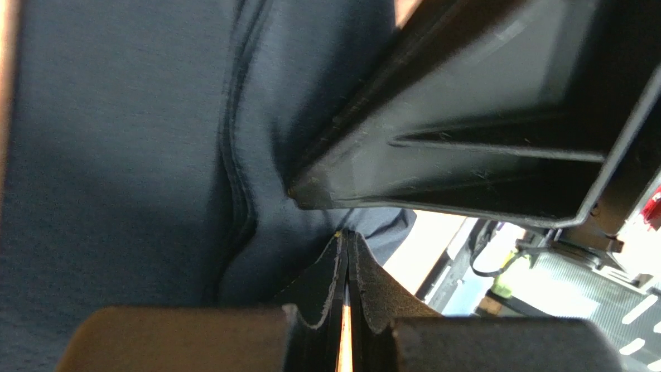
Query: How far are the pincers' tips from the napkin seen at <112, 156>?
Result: 9.5 cm
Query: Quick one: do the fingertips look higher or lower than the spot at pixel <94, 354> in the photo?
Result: higher
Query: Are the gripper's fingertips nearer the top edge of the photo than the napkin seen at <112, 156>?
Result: no
